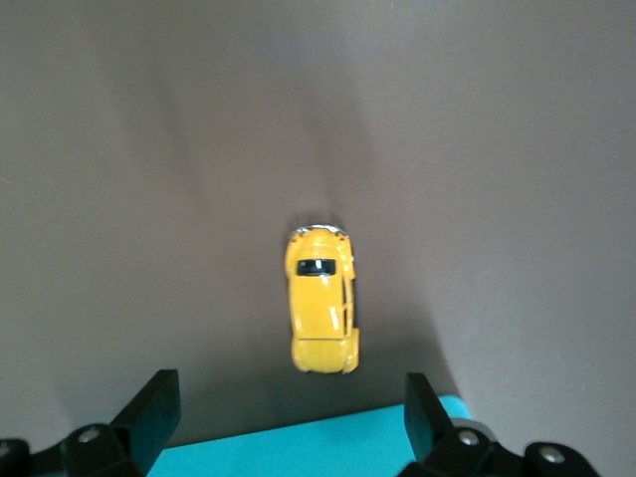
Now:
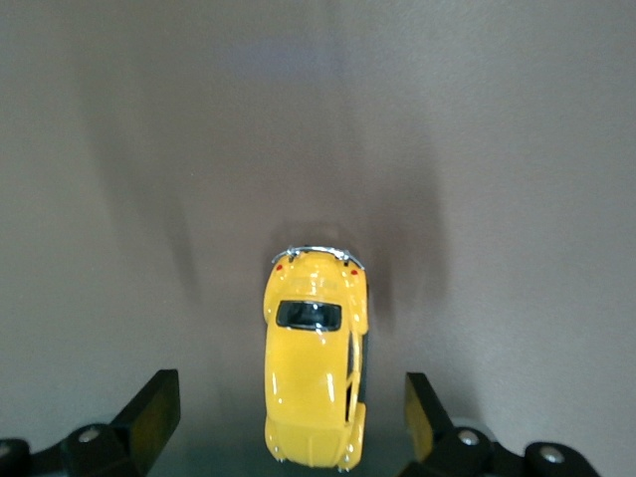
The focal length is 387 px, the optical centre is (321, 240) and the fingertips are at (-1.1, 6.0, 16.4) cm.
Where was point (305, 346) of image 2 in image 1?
[313, 286]
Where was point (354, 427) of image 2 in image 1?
[352, 342]
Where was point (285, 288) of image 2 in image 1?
[299, 253]
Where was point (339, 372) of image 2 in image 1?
[337, 301]
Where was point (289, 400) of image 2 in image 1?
[307, 322]
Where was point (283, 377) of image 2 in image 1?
[302, 307]
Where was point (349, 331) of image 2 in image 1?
[342, 275]
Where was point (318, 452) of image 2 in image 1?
[329, 361]
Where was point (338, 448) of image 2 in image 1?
[342, 355]
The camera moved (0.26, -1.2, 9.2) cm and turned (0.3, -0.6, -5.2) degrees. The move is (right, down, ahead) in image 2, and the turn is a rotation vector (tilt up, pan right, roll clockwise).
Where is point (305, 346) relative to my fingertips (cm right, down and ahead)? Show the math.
In image 1: (313, 286)
Lens distortion: small
Without the rotation = (313, 286) rotated by (-0.3, 0.6, 5.2) degrees = (313, 287)
Disparity in y = 287 − 346 = -59 px
Pixels from centre = 287 − 240 = 47 px
Depth = (focal length × move down − pixels from centre × move ahead) ÷ disparity = (387 × (-1.2) − 47 × 9.2) ÷ (-59) = (-464.4 − 432.4) ÷ (-59) = -896.8 ÷ (-59) = 15.2 cm
Right of the camera = (x − centre x) × depth ÷ focal length = (305 − 321) × 15.2 ÷ 387 = -0.6 cm
Down from the camera = (y − centre y) × depth ÷ focal length = (346 − 240) × 15.2 ÷ 387 = 4.2 cm
From the fingertips = (right, down, depth) − fingertips = (-0.6, 4.2, 15.2) − (-1.1, 6.0, 16.4) = (0.5, -1.8, -1.2) cm
Would closing now pinch that exact spot? no
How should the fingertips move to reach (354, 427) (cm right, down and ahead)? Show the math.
In image 1: (352, 342)
Lens distortion: small
Without the rotation = (352, 342) rotated by (-0.3, 0.6, 5.2) degrees = (347, 347)
Disparity in y = 347 − 427 = -80 px
Pixels from centre = 347 − 240 = 107 px
Depth = (focal length × move down − pixels from centre × move ahead) ÷ disparity = (387 × (-1.2) − 107 × 9.2) ÷ (-80) = (-464.4 − 984.4) ÷ (-80) = -1448.8 ÷ (-80) = 18.1 cm
Right of the camera = (x − centre x) × depth ÷ focal length = (354 − 321) × 18.1 ÷ 387 = 1.5 cm
Down from the camera = (y − centre y) × depth ÷ focal length = (427 − 240) × 18.1 ÷ 387 = 8.7 cm
From the fingertips = (right, down, depth) − fingertips = (1.5, 8.7, 18.1) − (-1.1, 6.0, 16.4) = (2.6, 2.7, 1.7) cm
Would closing now pinch that exact spot? no
